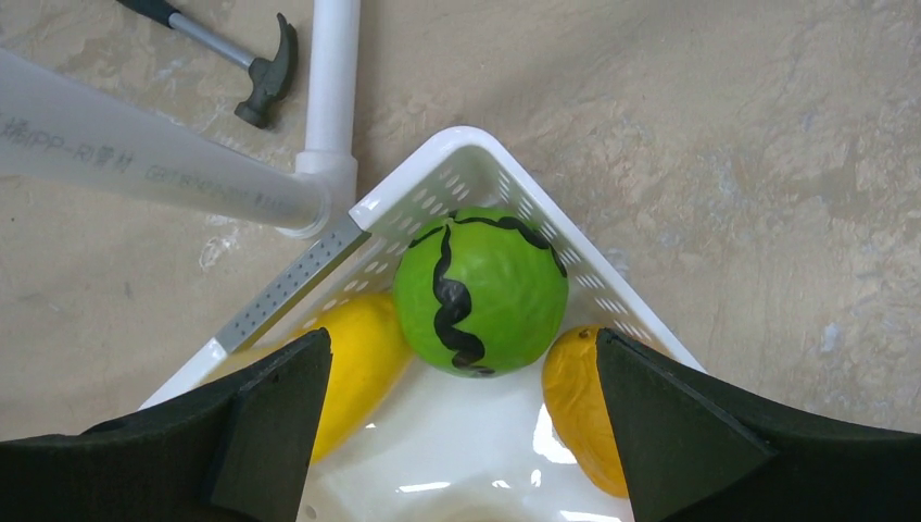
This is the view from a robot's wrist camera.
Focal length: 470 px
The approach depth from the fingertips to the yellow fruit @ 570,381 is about 1.0 in.
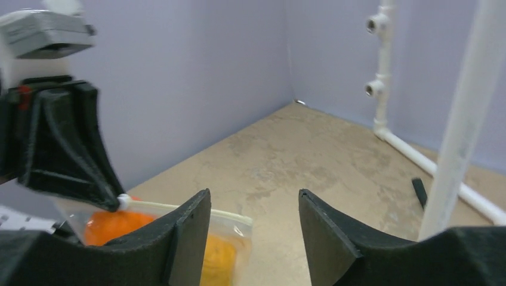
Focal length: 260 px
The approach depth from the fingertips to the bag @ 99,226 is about 1.5 in.
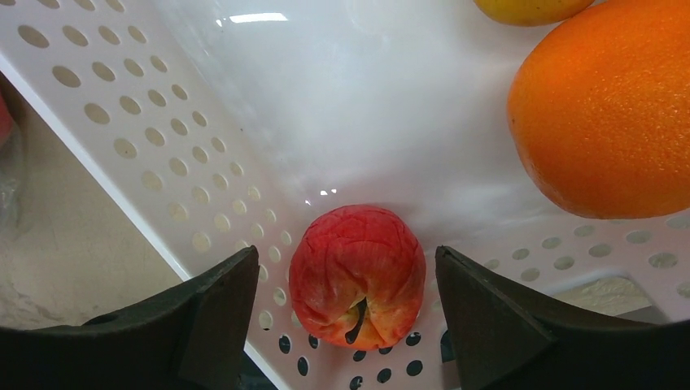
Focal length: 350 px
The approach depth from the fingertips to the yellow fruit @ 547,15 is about 1.7 in.
